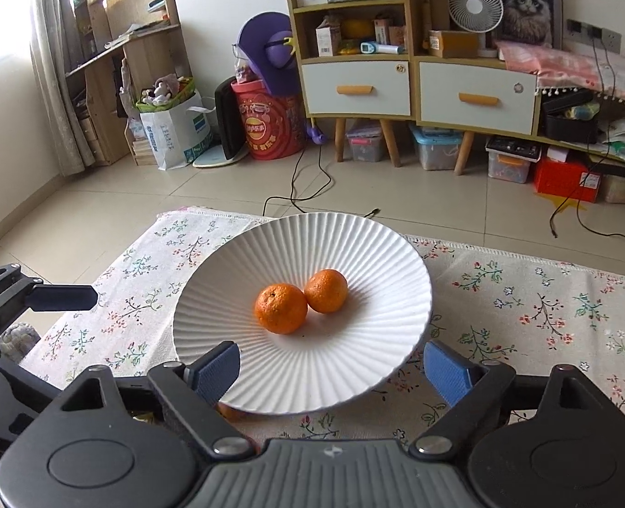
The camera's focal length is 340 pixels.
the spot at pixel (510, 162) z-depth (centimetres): 96.7
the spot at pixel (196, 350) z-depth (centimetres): 24.9
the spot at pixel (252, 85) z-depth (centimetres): 119.6
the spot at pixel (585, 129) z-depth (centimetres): 73.1
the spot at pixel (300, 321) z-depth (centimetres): 27.2
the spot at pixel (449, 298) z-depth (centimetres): 28.9
